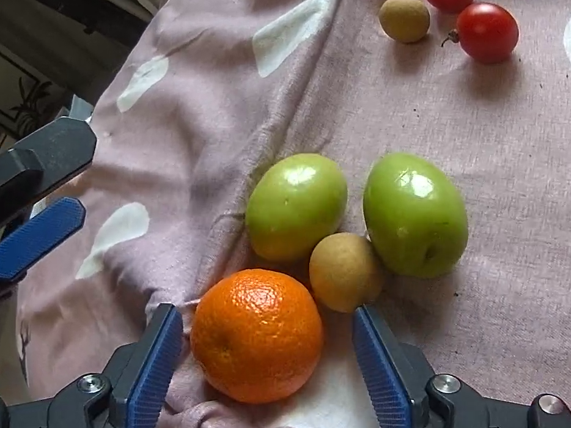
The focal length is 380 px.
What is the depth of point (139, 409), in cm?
7.5
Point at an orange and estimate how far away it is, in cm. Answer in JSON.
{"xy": [257, 336], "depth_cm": 10.7}
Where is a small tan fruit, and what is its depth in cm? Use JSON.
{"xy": [346, 272], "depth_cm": 11.9}
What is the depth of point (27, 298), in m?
0.294
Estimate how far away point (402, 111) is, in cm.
15.9
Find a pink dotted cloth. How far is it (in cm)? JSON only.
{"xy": [545, 137], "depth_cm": 11.4}
